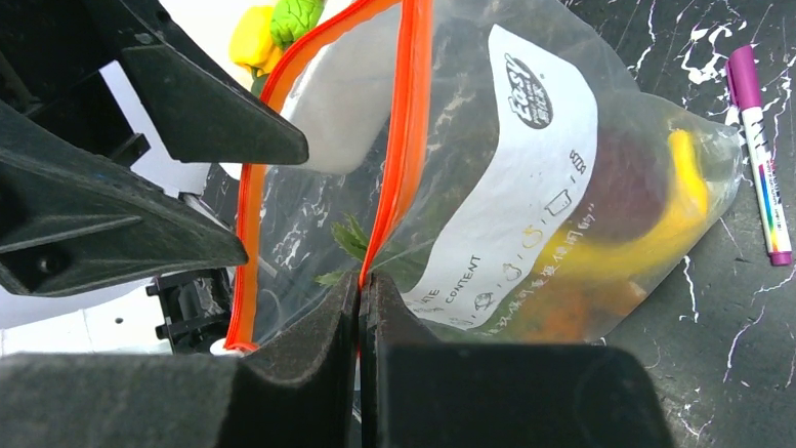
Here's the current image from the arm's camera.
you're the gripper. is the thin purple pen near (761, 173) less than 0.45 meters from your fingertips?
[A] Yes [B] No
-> A
